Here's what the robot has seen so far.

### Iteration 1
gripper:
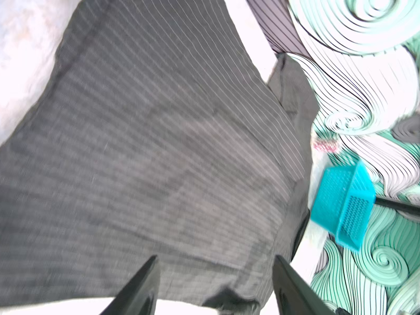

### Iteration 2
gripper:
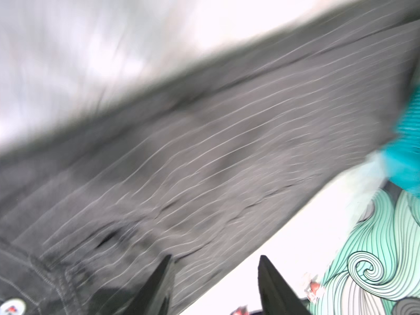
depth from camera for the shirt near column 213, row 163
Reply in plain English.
Its depth is about 175 mm.
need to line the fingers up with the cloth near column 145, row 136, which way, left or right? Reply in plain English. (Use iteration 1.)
The answer is left.
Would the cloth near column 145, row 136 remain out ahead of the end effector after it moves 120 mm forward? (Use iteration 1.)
yes
